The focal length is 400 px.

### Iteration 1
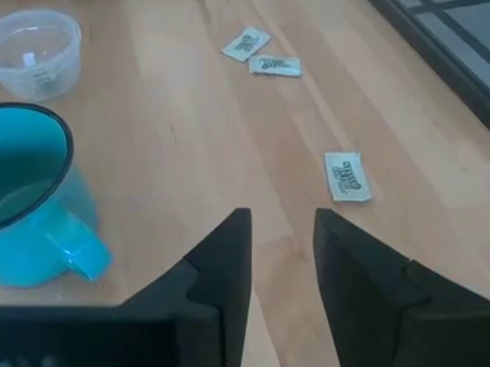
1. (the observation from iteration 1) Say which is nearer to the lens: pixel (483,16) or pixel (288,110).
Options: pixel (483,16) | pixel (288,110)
pixel (288,110)

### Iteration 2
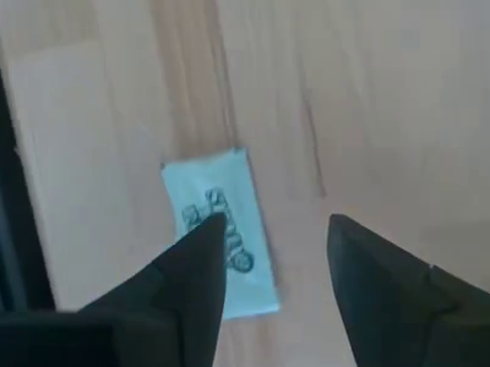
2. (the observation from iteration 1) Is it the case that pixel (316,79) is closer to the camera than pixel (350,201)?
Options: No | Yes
No

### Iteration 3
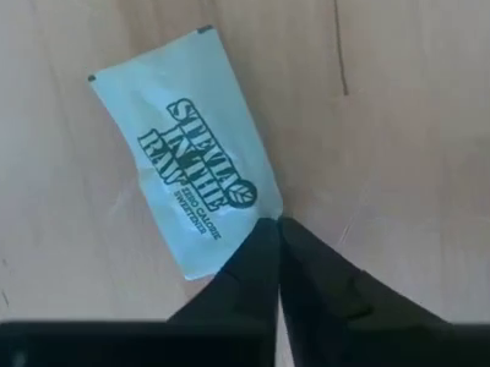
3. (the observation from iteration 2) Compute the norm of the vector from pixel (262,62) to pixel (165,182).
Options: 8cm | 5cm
5cm
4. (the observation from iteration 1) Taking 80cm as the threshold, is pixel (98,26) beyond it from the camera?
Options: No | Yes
No

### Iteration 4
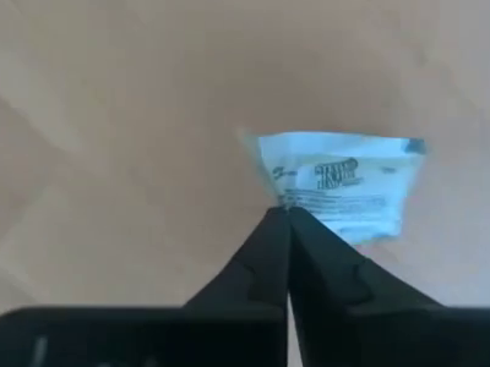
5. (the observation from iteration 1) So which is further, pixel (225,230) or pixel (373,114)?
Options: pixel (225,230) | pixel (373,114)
pixel (373,114)

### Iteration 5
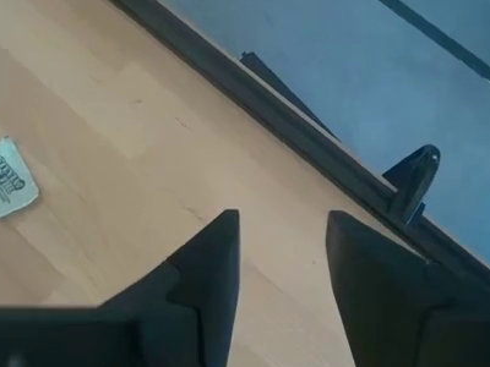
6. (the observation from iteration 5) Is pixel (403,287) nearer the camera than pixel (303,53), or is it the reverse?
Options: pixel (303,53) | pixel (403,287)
pixel (403,287)
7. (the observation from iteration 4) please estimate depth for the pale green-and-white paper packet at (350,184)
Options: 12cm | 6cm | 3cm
12cm
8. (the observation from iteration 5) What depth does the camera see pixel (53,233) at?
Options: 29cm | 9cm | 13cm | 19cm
29cm
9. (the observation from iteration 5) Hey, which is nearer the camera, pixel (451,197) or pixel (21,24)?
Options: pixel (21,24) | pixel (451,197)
pixel (21,24)
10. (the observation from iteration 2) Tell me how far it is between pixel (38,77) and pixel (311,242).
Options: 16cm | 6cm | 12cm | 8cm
12cm
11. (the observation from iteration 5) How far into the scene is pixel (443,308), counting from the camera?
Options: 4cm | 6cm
6cm
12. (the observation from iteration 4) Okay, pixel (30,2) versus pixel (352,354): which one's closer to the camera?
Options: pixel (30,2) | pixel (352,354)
pixel (352,354)
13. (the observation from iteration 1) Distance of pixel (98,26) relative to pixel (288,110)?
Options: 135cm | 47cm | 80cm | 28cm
28cm
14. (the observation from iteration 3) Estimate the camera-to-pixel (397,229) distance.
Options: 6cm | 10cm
10cm
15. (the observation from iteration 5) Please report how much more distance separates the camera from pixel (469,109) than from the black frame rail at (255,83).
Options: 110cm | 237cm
110cm
